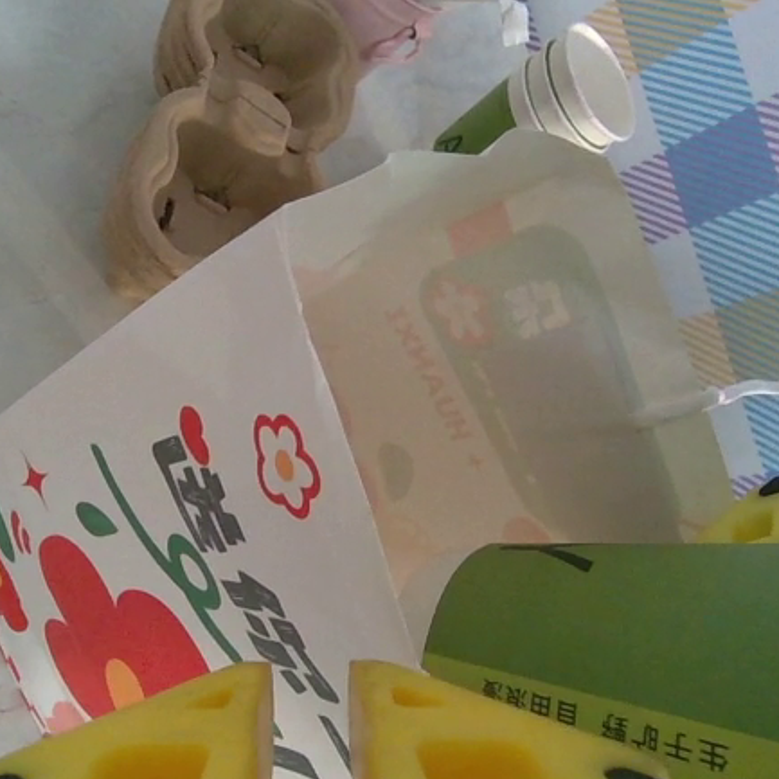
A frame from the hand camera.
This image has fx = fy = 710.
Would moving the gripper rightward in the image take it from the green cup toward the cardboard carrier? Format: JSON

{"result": "no"}

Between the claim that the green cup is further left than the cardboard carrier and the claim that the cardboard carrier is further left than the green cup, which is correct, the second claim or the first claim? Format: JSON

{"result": "the second claim"}

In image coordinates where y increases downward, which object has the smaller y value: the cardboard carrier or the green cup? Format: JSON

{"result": "the cardboard carrier"}

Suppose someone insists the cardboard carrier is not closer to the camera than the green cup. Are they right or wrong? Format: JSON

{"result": "right"}

